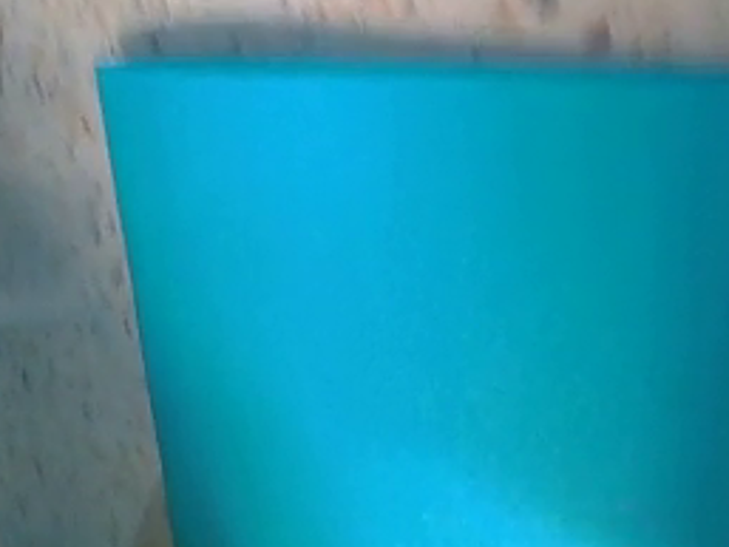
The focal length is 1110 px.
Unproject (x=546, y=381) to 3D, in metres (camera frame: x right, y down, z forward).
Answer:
(0.018, 0.011, 0.108)

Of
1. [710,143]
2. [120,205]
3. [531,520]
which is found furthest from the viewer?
[120,205]

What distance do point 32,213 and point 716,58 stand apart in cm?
11.7

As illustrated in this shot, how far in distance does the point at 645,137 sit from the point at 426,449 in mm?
45

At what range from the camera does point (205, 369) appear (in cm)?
15.1

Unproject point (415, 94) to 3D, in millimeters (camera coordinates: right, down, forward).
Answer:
(5, -18, 113)

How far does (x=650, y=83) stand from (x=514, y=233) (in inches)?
0.85

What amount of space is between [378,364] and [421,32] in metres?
0.037

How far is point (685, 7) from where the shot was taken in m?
0.089

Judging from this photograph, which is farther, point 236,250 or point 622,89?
point 236,250

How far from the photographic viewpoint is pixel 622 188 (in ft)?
0.318

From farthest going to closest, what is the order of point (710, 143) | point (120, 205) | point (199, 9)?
point (120, 205) → point (199, 9) → point (710, 143)

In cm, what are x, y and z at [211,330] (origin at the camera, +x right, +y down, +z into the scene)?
(-1.9, 0.7, 14.8)

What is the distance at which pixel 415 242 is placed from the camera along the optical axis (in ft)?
0.385

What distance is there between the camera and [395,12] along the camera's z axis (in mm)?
114

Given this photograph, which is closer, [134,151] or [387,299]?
[387,299]

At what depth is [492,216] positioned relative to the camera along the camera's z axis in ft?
0.356

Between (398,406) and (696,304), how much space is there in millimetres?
41

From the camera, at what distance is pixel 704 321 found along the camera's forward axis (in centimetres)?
9.3

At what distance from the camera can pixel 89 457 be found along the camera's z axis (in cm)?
18.0

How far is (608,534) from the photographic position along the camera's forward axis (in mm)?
105

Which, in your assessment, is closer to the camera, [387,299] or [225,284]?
[387,299]
